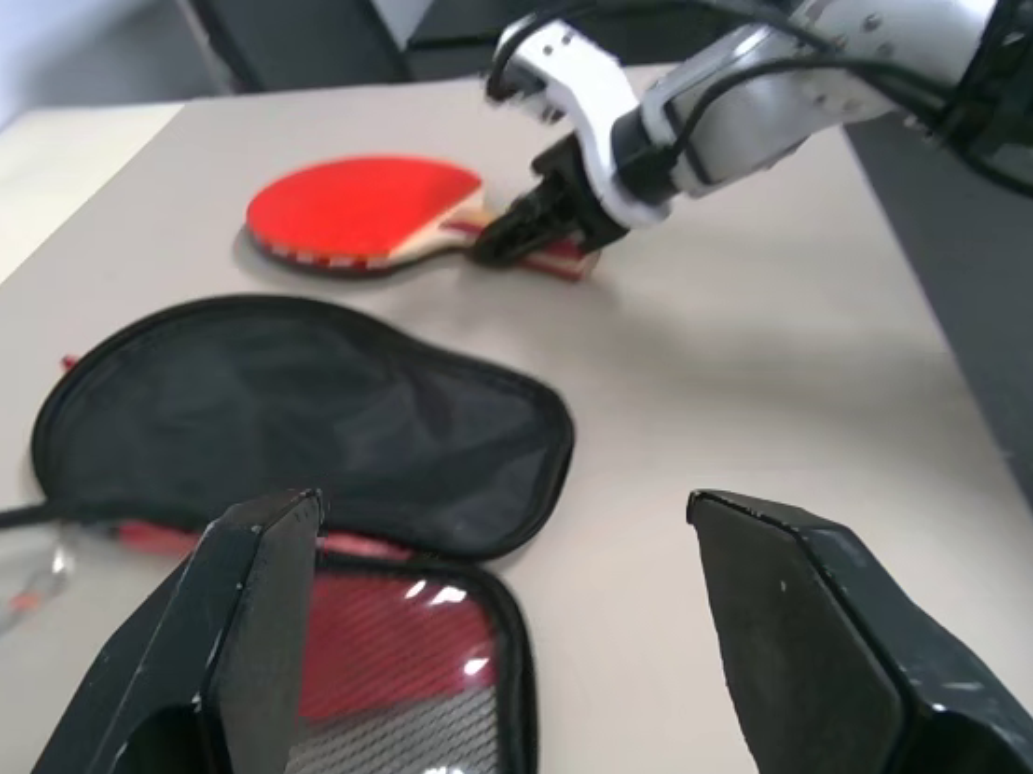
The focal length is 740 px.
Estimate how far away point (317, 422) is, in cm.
34.8
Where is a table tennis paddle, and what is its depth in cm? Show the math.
Position in the image: (362, 213)
Endpoints: (246, 223), (484, 206)
Size in pixels = √((484 − 246)² + (223 − 206)²) = 239 px
True size ≈ 16.6 cm
Distance from the camera = focal length × true size ÷ size in pixels = 740 × 16.6 ÷ 239 = 51.4 cm
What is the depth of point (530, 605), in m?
0.280
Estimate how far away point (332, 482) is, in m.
0.318
